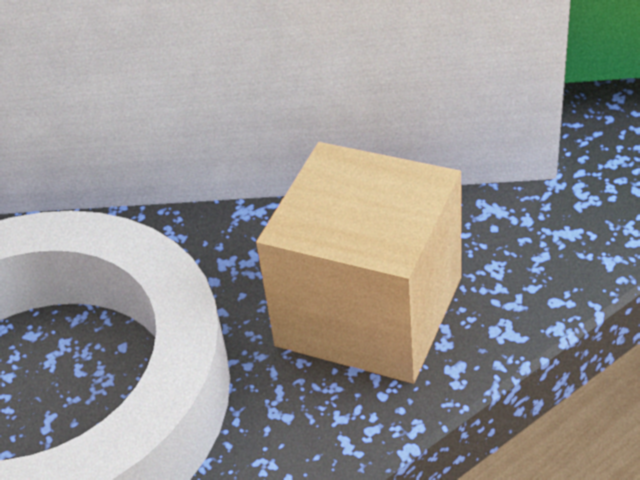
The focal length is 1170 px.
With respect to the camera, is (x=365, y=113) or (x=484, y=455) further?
(x=365, y=113)

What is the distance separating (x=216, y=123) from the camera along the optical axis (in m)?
0.375

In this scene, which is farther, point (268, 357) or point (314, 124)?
point (314, 124)

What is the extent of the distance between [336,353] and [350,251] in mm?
40

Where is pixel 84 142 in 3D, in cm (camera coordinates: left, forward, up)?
(7.7, 38.1, 3.2)

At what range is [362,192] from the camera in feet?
1.082

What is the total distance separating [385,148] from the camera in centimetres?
38.2

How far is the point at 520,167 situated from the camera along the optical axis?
388 millimetres

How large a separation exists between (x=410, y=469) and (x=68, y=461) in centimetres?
9.3

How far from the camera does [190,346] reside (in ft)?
1.054

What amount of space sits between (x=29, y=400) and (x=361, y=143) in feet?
0.433

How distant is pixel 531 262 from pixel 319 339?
0.245 ft

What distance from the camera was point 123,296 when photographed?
35.7cm

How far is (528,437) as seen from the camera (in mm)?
1272

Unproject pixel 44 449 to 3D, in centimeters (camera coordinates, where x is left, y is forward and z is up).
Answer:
(7.8, 33.0, -5.9)

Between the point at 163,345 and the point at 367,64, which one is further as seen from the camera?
the point at 367,64

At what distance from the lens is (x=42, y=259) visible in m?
0.356
